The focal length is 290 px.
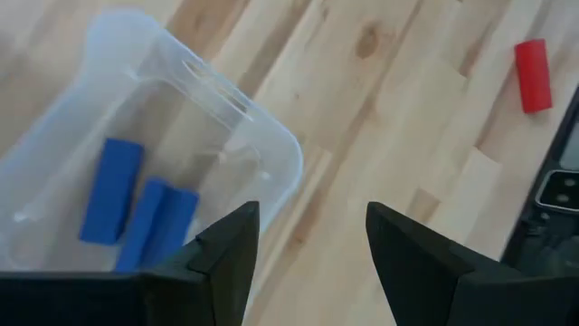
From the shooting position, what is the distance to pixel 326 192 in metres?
0.271

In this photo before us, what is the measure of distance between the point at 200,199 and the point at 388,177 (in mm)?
177

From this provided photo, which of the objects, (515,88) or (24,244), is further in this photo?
(515,88)

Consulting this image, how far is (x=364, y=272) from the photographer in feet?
0.927

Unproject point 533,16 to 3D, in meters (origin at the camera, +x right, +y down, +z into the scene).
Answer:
(0.277, -0.171, 0.332)

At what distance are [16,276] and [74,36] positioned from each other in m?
0.249

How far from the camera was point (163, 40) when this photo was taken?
23.3 centimetres

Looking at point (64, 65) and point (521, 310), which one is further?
point (64, 65)

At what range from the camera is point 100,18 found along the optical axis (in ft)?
0.725

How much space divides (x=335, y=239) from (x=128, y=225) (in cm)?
17.5

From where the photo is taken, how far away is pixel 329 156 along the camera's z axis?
0.271 metres

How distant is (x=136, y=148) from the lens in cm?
21.1

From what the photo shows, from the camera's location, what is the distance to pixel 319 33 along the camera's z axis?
0.874ft

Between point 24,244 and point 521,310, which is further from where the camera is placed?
point 24,244

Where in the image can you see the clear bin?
(181, 136)

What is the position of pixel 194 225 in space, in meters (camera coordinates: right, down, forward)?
(-0.080, 0.049, 0.241)

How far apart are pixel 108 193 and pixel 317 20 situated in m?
0.224

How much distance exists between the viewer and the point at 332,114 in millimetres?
271
